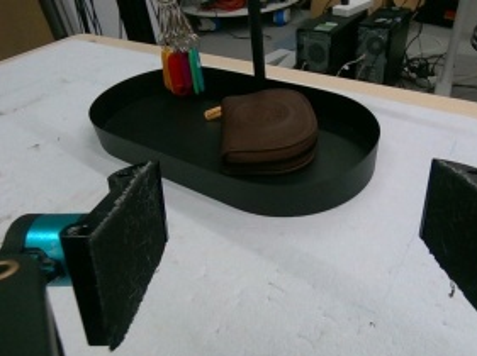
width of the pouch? 8.1 centimetres
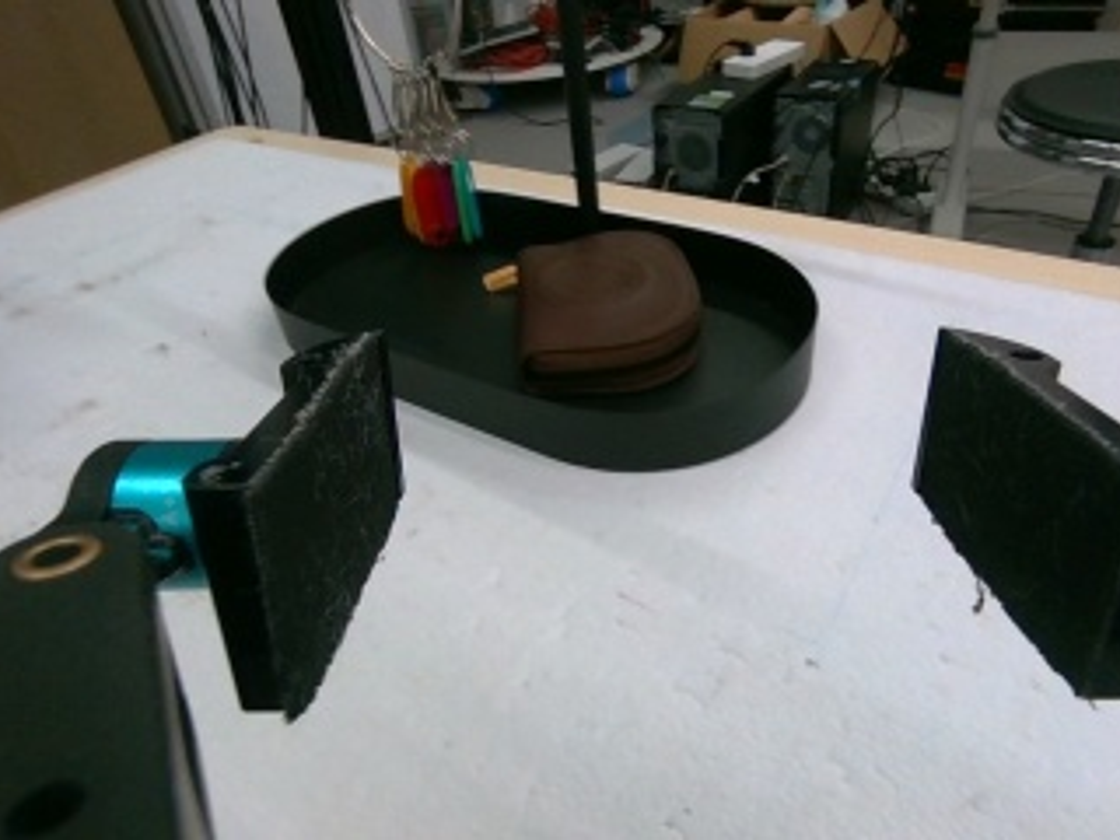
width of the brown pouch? 8.4 centimetres
